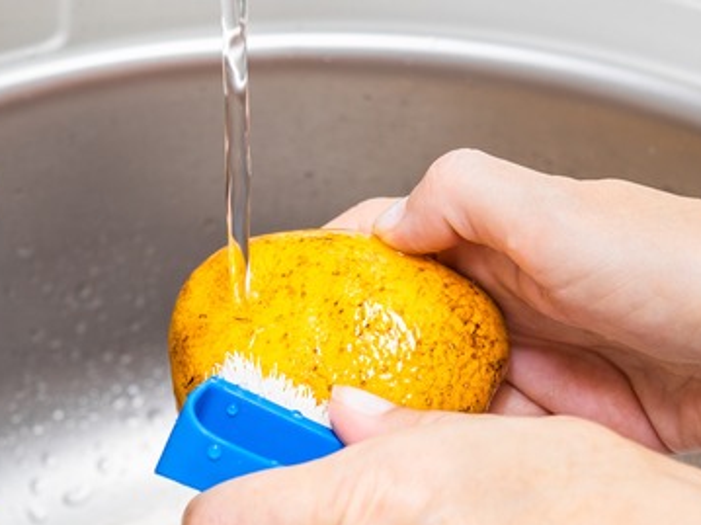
What is the length of the raw potato at pixel (342, 321) at its widest or tallest, whichever is longer? Round it. -> about 8 cm
camera to the blue scrub brush distance pls
Round it. -> about 60 cm
